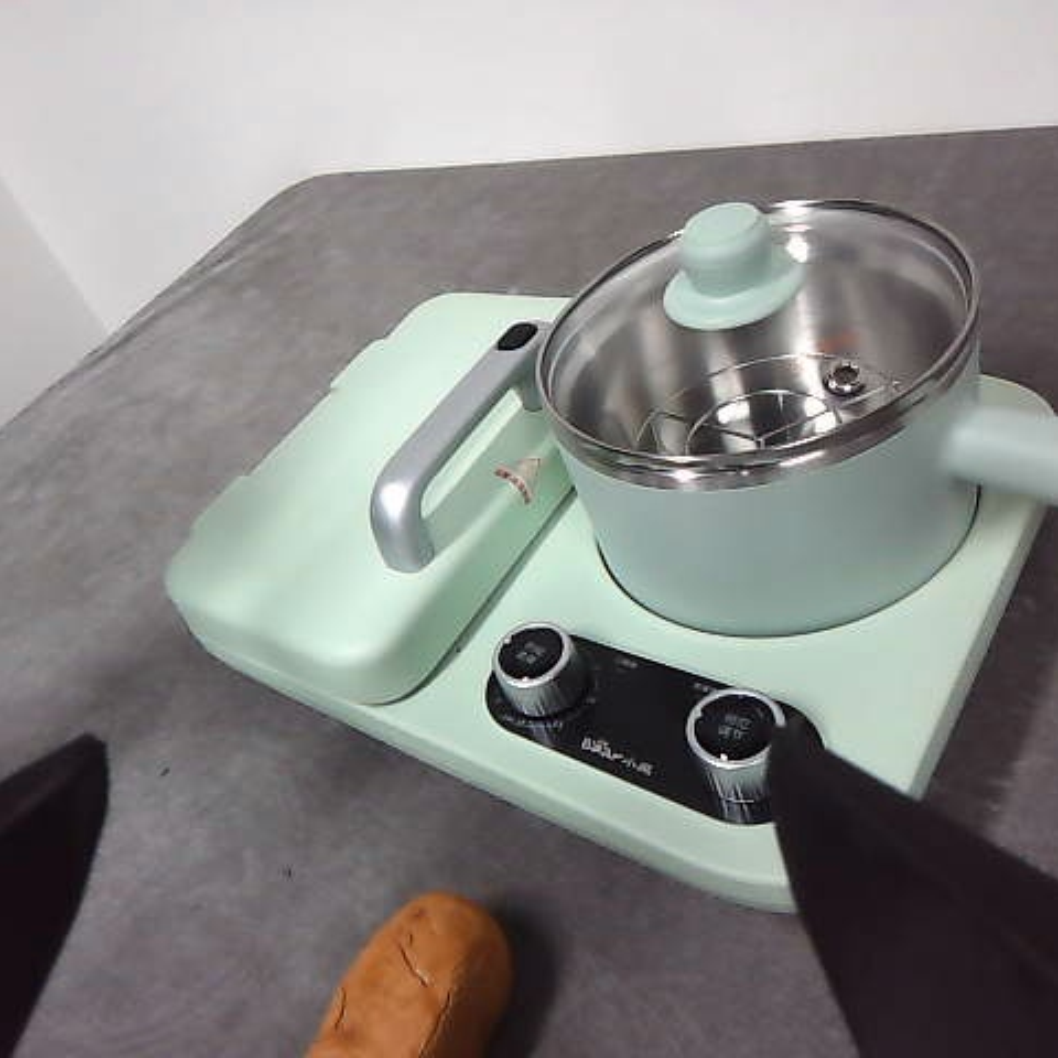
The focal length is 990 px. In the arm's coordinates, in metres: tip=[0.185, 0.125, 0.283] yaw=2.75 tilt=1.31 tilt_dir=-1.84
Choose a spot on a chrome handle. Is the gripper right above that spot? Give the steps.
Chrome handle: at (503, 369)
Where the gripper would land: below the picture
Gap right in the picture ≈ -0.019 m
Gap up in the picture ≈ 0.317 m
Picture right, in the arm's axes = (cos(yaw), sin(yaw)) = (cos(2.75), sin(2.75)) = (-0.924, 0.382)
Picture up, in the arm's axes = (-sin(yaw), cos(yaw)) = (-0.382, -0.924)
Move = gap right · picture right + gap up · picture up = -0.019 · (-0.924, 0.382) + 0.317 · (-0.382, -0.924) = (-0.104, -0.300) m
Goal = tip + move = (0.185, 0.125) + (-0.104, -0.300) = (0.081, -0.175) m
Length of the move = √((-0.104)² + (-0.300)²) = 0.318 m
Lined up (within 0.02 m)? 0.318 ≥ 0.02, so no
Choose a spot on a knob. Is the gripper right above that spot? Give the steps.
Knob: at (538, 666)
Where the gripper would land: below the picture
Gap right in the picture ≈ -0.033 m
Gap up in the picture ≈ 0.191 m
Picture right, in the arm's axes = (cos(yaw), sin(yaw)) = (cos(2.75), sin(2.75)) = (-0.924, 0.382)
Picture up, in the arm's axes = (-sin(yaw), cos(yaw)) = (-0.382, -0.924)
Move = gap right · picture right + gap up · picture up = -0.033 · (-0.924, 0.382) + 0.191 · (-0.382, -0.924) = (-0.042, -0.189) m
Goal = tip + move = (0.185, 0.125) + (-0.042, -0.189) = (0.143, -0.064) m
Length of the move = √((-0.042)² + (-0.189)²) = 0.194 m
Lined up (within 0.02 m)? 0.194 ≥ 0.02, so no
